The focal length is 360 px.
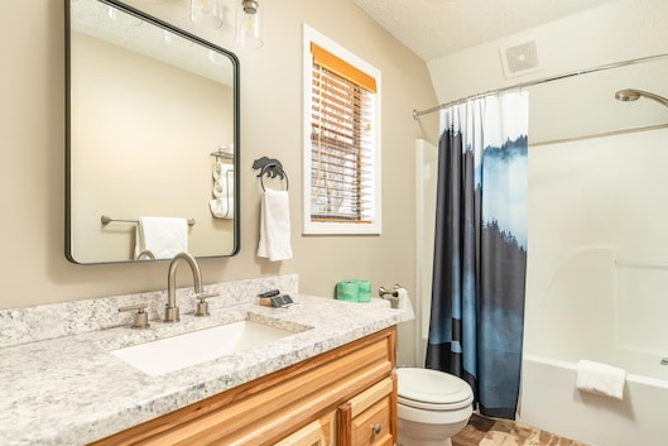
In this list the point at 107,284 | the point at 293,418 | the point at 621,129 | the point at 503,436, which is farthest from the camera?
the point at 621,129

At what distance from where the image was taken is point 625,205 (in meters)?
2.57

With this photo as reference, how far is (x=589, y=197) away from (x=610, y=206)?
0.14m

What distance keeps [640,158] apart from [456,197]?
1355 mm

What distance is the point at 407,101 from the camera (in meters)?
2.47

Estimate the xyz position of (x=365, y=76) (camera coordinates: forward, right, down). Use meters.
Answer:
(2.08, 0.18, -0.83)

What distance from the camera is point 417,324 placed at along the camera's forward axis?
2528 mm

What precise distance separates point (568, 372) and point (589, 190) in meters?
1.36

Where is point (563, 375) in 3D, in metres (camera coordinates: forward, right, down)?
(2.09, 1.32, 0.88)

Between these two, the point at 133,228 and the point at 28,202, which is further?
the point at 133,228

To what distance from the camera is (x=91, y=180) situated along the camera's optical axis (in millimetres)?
992

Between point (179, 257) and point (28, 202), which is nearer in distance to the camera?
point (28, 202)

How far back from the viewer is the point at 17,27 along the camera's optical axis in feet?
2.91

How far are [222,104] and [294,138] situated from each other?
39 cm

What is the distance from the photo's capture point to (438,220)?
7.75 feet

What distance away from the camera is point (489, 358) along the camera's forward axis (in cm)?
213

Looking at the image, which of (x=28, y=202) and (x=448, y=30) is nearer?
(x=28, y=202)

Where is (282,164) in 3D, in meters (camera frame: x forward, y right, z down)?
(1.57, -0.23, -0.25)

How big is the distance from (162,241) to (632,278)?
9.71 ft

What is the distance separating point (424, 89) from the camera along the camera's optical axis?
266cm

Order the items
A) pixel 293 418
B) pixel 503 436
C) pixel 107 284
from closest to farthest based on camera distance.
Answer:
1. pixel 293 418
2. pixel 107 284
3. pixel 503 436

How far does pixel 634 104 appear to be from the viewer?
236 cm

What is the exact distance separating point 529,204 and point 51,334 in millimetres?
3093
